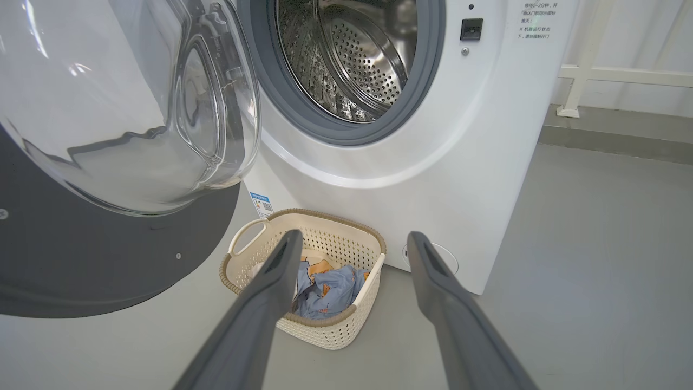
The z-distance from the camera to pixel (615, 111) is 92.0 cm.
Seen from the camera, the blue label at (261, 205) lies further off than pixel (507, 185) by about 35.3 cm.
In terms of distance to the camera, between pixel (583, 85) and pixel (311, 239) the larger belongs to pixel (583, 85).
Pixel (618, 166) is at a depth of 80.7 cm.
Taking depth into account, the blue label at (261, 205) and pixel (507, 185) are 55.9 cm apart.
